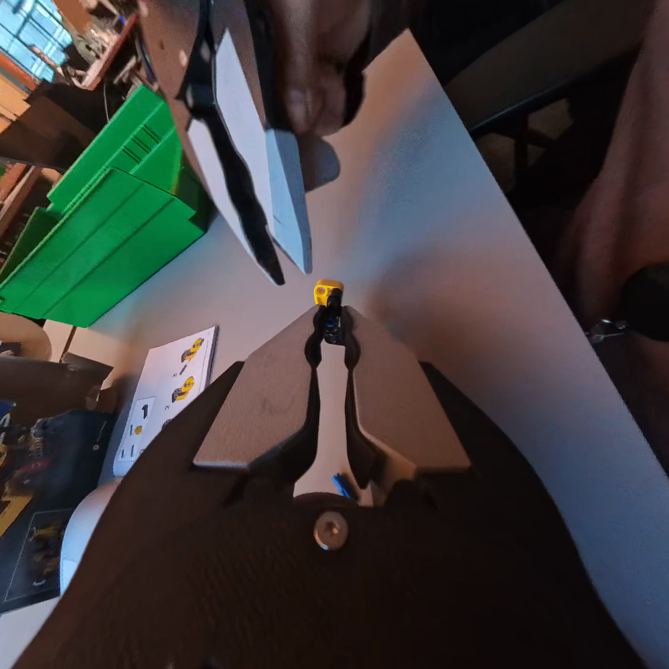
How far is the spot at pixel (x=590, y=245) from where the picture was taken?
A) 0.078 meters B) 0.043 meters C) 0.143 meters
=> C) 0.143 meters
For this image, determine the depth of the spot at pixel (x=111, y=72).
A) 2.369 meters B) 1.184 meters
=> A) 2.369 meters
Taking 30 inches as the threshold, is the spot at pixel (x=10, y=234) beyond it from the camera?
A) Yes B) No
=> A) Yes
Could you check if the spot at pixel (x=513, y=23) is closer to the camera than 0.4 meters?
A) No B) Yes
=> A) No
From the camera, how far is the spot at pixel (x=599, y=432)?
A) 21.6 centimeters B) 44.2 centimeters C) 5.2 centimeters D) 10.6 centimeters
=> D) 10.6 centimeters
